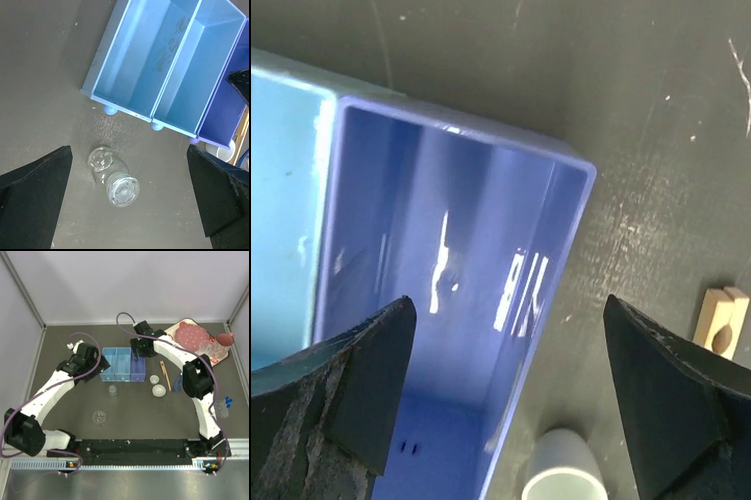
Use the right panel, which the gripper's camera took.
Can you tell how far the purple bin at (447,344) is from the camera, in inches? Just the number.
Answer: 8.7
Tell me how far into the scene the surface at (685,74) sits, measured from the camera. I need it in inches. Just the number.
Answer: 6.6
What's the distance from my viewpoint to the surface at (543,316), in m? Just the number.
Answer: 0.131
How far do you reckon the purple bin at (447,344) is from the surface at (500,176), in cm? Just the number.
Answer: 9.5
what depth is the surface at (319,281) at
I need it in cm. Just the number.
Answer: 13.2
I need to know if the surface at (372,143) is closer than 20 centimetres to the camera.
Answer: yes
